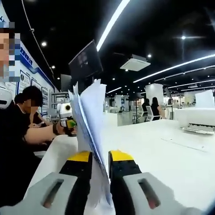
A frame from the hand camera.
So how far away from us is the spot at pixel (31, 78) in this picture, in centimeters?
Roughly 201.7 centimeters.
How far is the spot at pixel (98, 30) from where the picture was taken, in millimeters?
Around 1897 millimeters.
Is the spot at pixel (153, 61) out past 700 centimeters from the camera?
No
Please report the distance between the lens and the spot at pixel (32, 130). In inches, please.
The camera is 16.0 inches from the spot at pixel (32, 130).
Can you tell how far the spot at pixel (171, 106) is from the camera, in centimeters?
Roughly 295.3 centimeters from the viewpoint.
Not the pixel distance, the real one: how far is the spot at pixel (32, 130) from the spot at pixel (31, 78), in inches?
Close to 103.0 inches.
